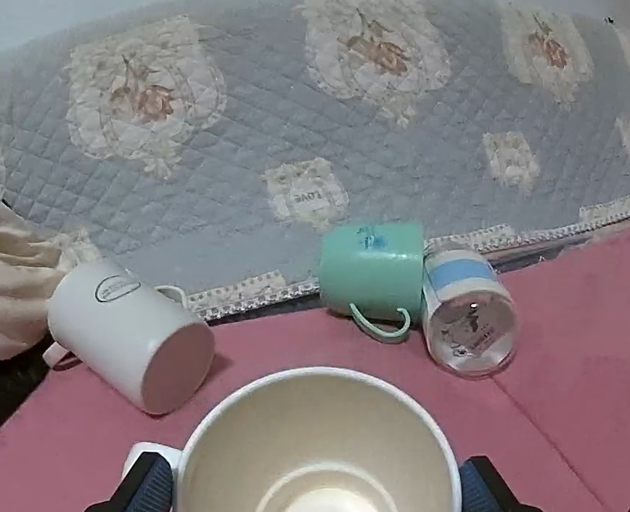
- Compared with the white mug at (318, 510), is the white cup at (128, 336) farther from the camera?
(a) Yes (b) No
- a
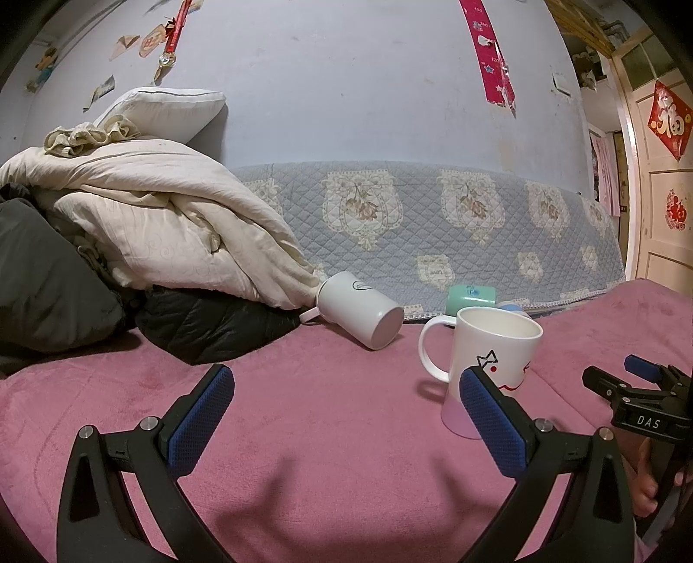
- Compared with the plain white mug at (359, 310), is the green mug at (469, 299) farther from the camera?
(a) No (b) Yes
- b
